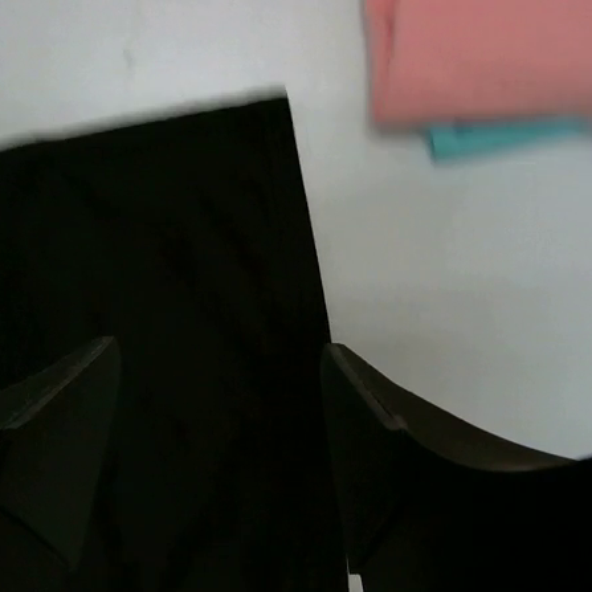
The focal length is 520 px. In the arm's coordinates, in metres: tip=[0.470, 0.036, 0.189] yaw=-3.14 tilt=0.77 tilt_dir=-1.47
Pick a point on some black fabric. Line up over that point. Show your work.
Black fabric: pixel (162, 237)
Spot straight below the gripper: (257, 293)
Gap right in the image ~ -0.059 m
Gap up in the image ~ 0.034 m
Image right, in the arm's axes = (cos(yaw), sin(yaw)) = (cos(-3.14), sin(-3.14)) = (-1.000, -0.002)
Image up, in the arm's axes = (-sin(yaw), cos(yaw)) = (0.002, -1.000)
Move = gap right * image right + gap up * image up = -0.059 * (-1.000, -0.002) + 0.034 * (0.002, -1.000) = (0.059, -0.034) m
New position = tip + move = (0.470, 0.036) + (0.059, -0.034) = (0.529, 0.002) m
Distance to move = sqrt(0.059**2 + (-0.034)**2) = 0.068 m
Lined up to begin with (within 0.02 m)? 0.068 >= 0.02, so no
